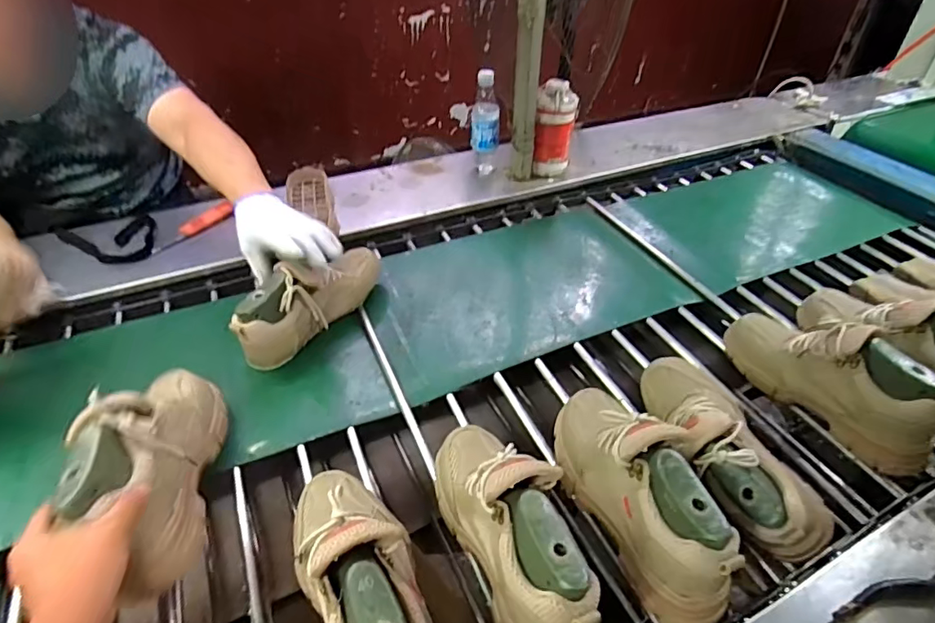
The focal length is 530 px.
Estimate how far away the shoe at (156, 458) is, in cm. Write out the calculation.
Opposite edges: (169, 369), (122, 605)
Real span across the line of sight ≈ 25.3 cm
Apparent span = √((169 - 122)² + (605 - 369)²) = 241 px
Distance from the camera = focal length · real span / apparent span = 530 · 25.3 / 241 = 55.6 cm
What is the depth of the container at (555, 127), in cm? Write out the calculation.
Opposite edges: (558, 78), (551, 177)
Real span across the line of sight ≈ 22.7 cm
Apparent span = √((558 - 551)² + (177 - 78)²) = 99 px
Distance from the camera = focal length · real span / apparent span = 530 · 22.7 / 99 = 121.5 cm
